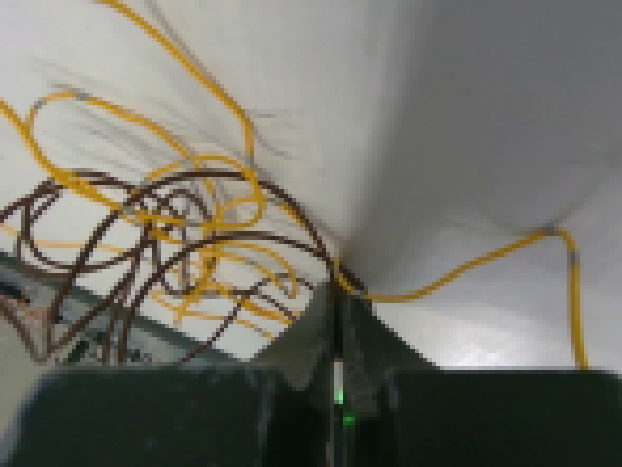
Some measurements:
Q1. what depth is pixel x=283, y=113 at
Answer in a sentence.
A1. It's about 3.5 in away.

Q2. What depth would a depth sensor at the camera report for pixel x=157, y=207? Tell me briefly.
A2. Depth: 5.9 in.

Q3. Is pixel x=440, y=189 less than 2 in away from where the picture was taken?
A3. No.

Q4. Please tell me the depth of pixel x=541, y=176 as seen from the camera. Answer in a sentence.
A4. That's 2.8 in.

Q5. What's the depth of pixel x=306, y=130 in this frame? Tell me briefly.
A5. Around 3.6 in.

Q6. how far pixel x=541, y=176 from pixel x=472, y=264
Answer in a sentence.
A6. My estimate is 1.5 in.

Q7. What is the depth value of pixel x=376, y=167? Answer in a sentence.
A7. Pixel x=376, y=167 sits about 3.6 in away.

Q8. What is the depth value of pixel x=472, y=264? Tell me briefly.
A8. Estimated at 4.1 in.

